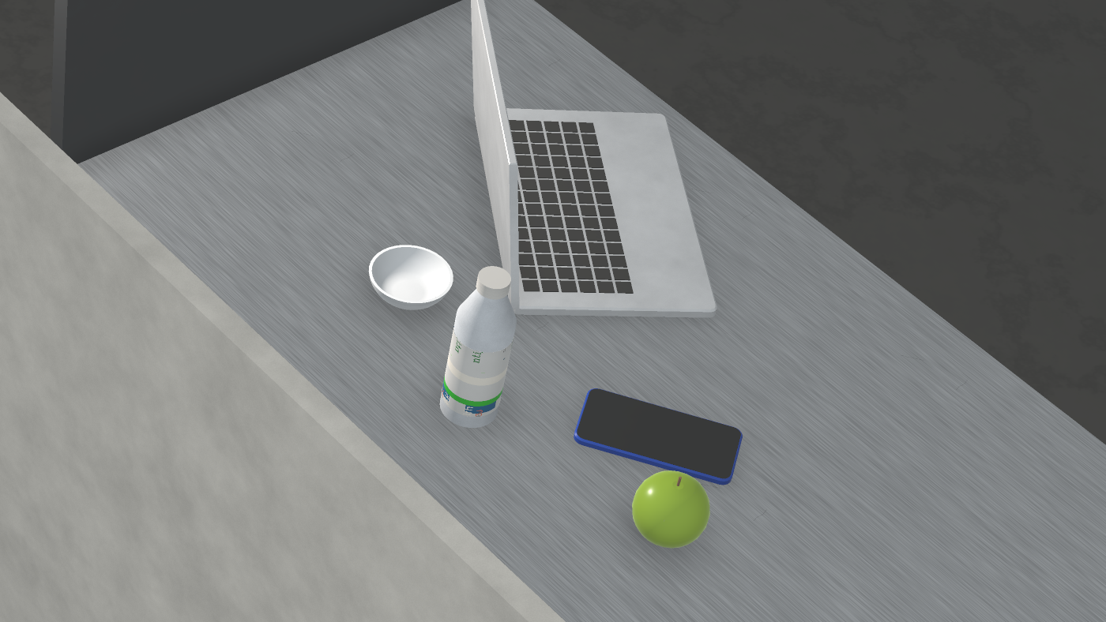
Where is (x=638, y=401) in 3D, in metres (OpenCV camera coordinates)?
(0.082, 0.086, 2.388)

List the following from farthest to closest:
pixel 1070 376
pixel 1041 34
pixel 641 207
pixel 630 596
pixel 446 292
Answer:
pixel 1041 34, pixel 1070 376, pixel 641 207, pixel 446 292, pixel 630 596

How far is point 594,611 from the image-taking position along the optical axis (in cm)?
220.2

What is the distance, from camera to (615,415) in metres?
2.369

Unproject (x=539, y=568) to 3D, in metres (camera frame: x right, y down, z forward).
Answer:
(-0.012, 0.230, 2.227)

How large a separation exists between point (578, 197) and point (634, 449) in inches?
13.74

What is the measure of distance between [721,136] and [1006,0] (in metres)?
0.698

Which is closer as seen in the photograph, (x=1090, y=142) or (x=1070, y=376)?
(x=1070, y=376)

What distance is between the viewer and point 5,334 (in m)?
2.024

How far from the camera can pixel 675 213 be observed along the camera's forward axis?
2.591 metres

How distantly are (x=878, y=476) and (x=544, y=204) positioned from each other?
45.6 cm

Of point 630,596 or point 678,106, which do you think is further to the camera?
point 678,106

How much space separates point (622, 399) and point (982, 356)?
39.4cm

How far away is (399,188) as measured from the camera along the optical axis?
2568mm

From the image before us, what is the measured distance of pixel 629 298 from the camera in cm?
248.5

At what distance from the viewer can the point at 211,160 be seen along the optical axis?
2.552m

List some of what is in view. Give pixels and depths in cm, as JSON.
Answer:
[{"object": "laptop", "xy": [586, 205], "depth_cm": 257.6}, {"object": "bottle", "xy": [479, 352], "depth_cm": 227.1}]

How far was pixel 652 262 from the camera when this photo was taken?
2.530 m
